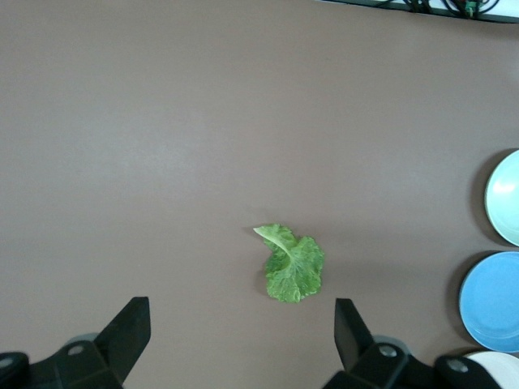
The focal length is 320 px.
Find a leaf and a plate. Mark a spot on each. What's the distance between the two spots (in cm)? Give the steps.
Leaf: pixel (294, 263), depth ≈ 59.1 cm
Plate: pixel (489, 295), depth ≈ 62.0 cm
Gap across the image ≈ 39.8 cm
Depth gap = 62.0 - 59.1 = 2.9 cm
Distance = sqrt(gap across the image^2 + depth gap^2) = sqrt(39.8^2 + 2.9^2) = 39.9 cm
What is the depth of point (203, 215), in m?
0.597
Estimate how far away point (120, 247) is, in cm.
59.2
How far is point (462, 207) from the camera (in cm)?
61.8
